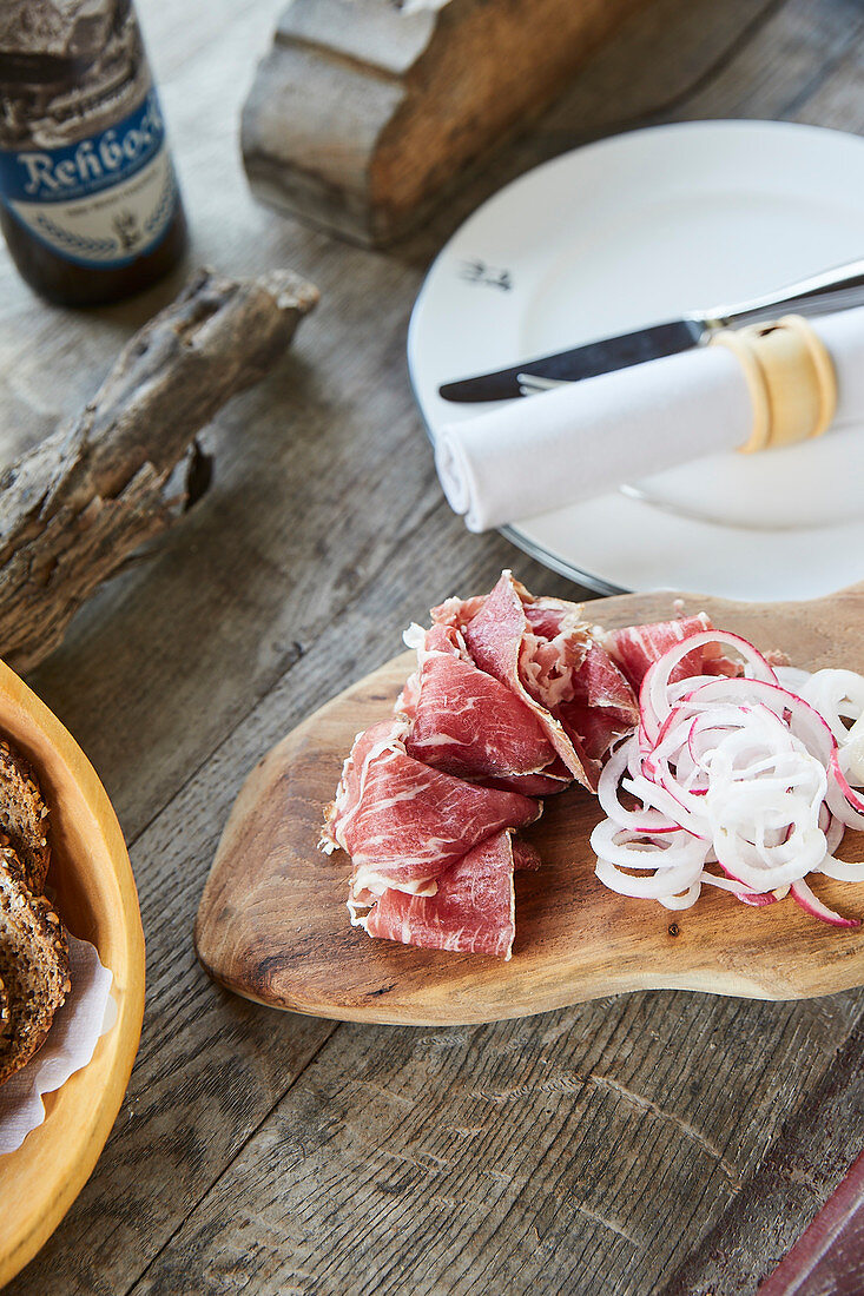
Q: What's the camera depth reading for the knife blade located at [581, 362]?
A: It's roughly 0.679 metres from the lens.
Q: What's the z-distance of the sliced cured ham located at [410, 814] from the camera?
A: Close to 0.524 metres.
Q: Out of the smoked ham located at [485, 759] and the napkin ring located at [784, 379], which is closer in?
A: The smoked ham is closer.
Q: Estimate the distance from the camera to the spot at [742, 75].
A: I'd estimate 0.855 metres.
Q: Compared with the spot at [654, 381], is the spot at [576, 666] farther from the camera?
A: No
